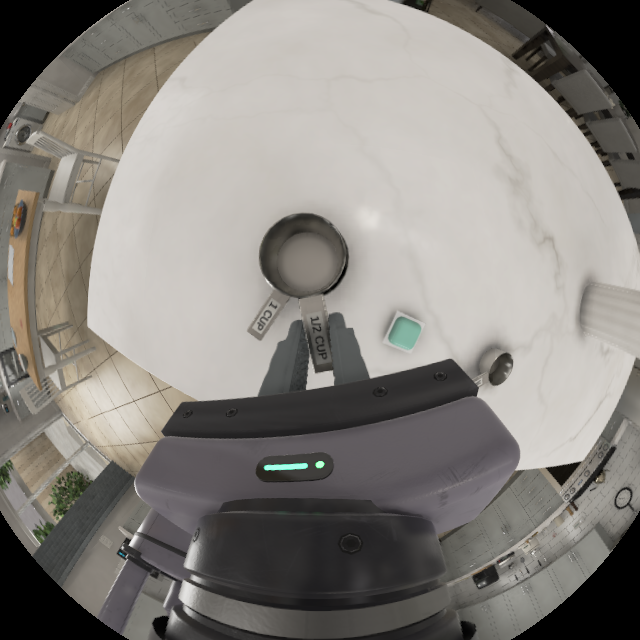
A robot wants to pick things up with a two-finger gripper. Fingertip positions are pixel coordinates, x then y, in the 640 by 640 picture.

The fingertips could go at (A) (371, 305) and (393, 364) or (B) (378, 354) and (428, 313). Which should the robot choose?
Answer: B

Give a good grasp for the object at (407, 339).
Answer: [[381, 323], [421, 337]]

